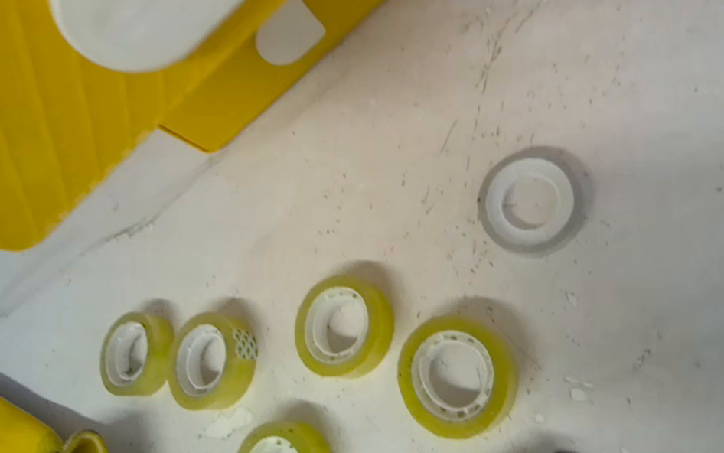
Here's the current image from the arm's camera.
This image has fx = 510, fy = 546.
> Quick one: depth of the spot at pixel (205, 363) in centimetres?
30.8
> Quick one: depth of the spot at pixel (390, 421) in centimetres?
25.0
> Quick one: depth of the spot at pixel (52, 384) in centimetres?
36.6
> Quick one: depth of the spot at pixel (203, 44) in centimetres?
13.9
